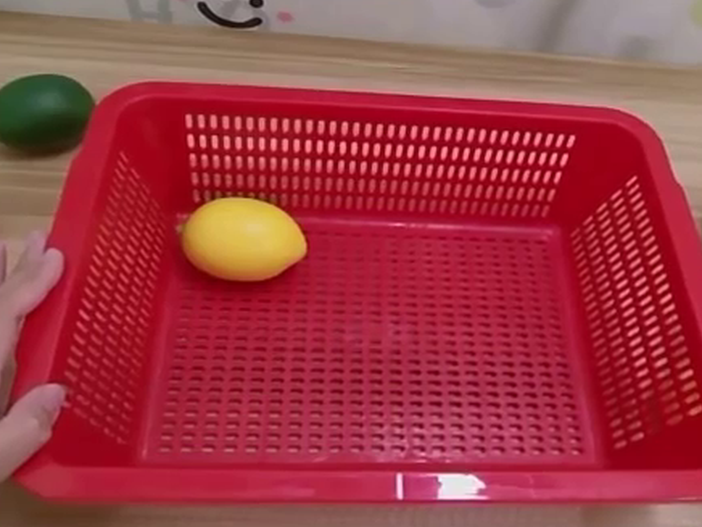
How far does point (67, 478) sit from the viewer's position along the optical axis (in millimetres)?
429

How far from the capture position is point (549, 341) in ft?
1.66

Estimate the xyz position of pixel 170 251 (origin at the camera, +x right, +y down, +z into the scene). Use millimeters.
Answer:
(-117, -9, 508)

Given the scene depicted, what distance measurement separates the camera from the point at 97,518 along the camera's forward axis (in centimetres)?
42.7

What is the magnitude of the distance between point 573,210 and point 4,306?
36.1cm

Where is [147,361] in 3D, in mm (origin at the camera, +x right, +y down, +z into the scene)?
(-120, 63, 468)

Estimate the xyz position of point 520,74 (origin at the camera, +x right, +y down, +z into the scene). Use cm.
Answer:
(14.8, -18.2, 65.5)

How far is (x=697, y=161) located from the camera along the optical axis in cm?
59.5

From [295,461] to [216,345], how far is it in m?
0.09

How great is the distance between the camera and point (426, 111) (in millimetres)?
477

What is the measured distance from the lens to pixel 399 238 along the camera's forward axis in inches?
21.22

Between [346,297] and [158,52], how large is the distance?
289 mm

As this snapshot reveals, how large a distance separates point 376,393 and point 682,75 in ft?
1.43

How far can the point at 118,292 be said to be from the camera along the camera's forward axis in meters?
0.44

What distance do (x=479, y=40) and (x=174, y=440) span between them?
1.418 ft

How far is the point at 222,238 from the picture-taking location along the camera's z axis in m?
0.47

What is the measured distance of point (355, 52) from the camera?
25.72 inches
